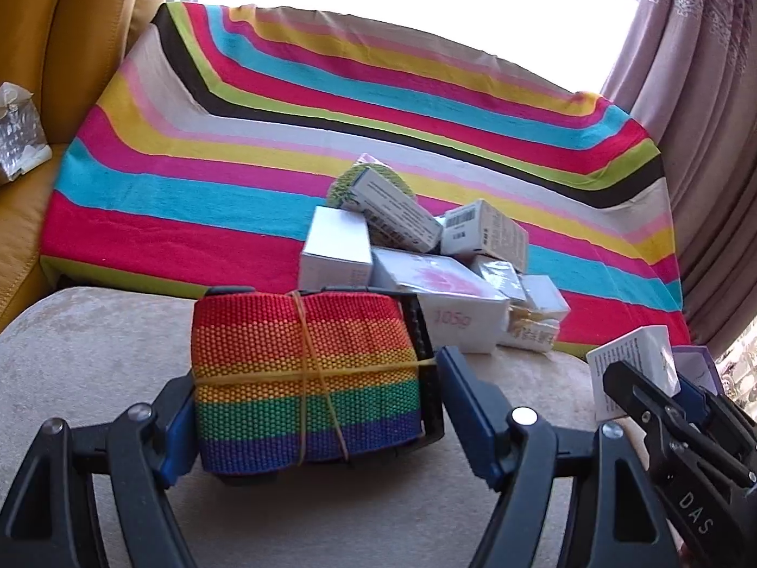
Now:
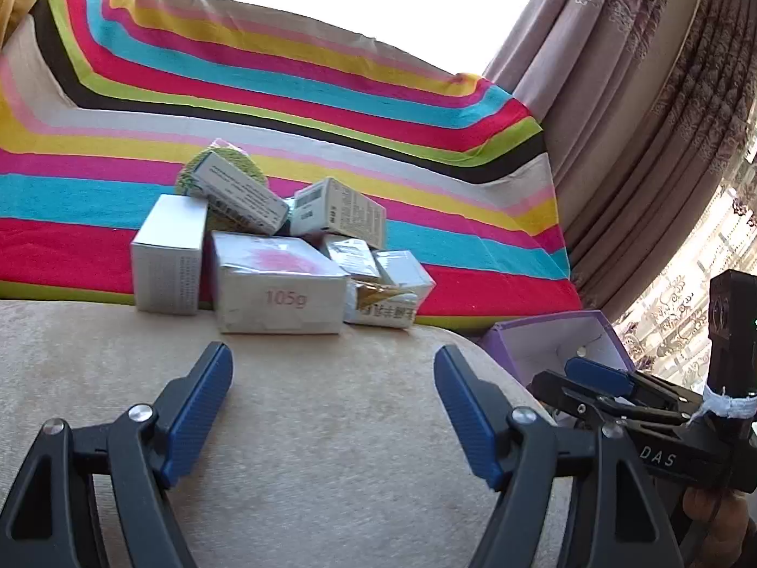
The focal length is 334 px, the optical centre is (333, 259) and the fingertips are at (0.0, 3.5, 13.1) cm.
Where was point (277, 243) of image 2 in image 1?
[435, 262]
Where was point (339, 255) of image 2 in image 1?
[493, 277]
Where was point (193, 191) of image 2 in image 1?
[348, 205]
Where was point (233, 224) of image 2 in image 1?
[386, 240]
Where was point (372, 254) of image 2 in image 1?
[518, 277]
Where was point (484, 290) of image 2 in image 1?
[609, 319]
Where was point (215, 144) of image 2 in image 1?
[363, 159]
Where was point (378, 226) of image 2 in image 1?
[521, 249]
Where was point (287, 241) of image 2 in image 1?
[442, 260]
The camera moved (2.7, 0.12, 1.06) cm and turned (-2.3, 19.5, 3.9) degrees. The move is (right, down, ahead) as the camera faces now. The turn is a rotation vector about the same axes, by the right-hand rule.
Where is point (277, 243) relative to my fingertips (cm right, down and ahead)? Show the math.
In image 1: (435, 262)
Lens distortion: too large to triangulate
Depth ≈ 19.6 cm
Right of the camera = (x - centre x) * depth / focal length = (277 - 333) * 19.6 / 334 = -3.3 cm
Down from the camera = (y - centre y) * depth / focal length = (243 - 259) * 19.6 / 334 = -0.9 cm
From the fingertips = (right, down, depth) - fingertips = (-3.3, -0.9, 19.6) - (0.0, 3.5, 13.1) = (-3.3, -4.4, 6.5) cm
Between the fingers? no
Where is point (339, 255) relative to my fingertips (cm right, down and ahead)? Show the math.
In image 1: (493, 277)
Lens distortion: too large to triangulate
Depth ≈ 21.5 cm
Right of the camera = (x - centre x) * depth / focal length = (339 - 333) * 21.5 / 334 = 0.4 cm
Down from the camera = (y - centre y) * depth / focal length = (255 - 259) * 21.5 / 334 = -0.3 cm
From the fingertips = (right, down, depth) - fingertips = (0.4, -0.3, 21.5) - (0.0, 3.5, 13.1) = (0.4, -3.8, 8.4) cm
Between the fingers? no
